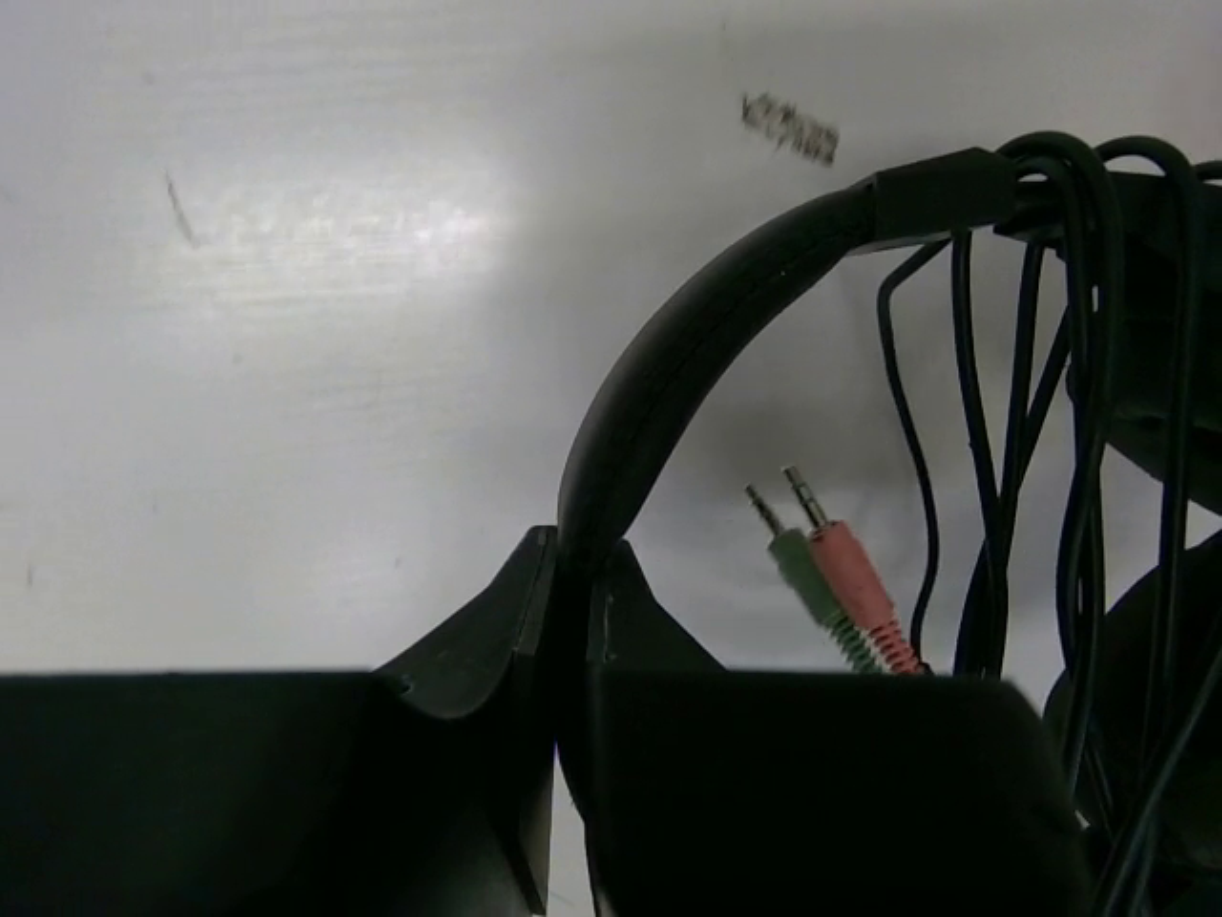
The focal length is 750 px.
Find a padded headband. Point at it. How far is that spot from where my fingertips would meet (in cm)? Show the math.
Where the fingertips would meet: pixel (580, 549), depth ~ 14.9 cm
Padded headband: pixel (673, 363), depth ~ 11.4 cm
Ahead = object depth - fingertip depth = 11.4 - 14.9 = -3.5 cm
Right of the fingertips ~ 1.5 cm
Down from the fingertips ~ -3.2 cm
Straight-line distance = sqrt(ahead**2 + right**2 + down**2) = sqrt((-3.5)**2 + 1.5**2 + (-3.2)**2) = 5.0 cm
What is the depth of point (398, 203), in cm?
21.3
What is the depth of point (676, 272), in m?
0.23
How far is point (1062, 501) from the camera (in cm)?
26.1
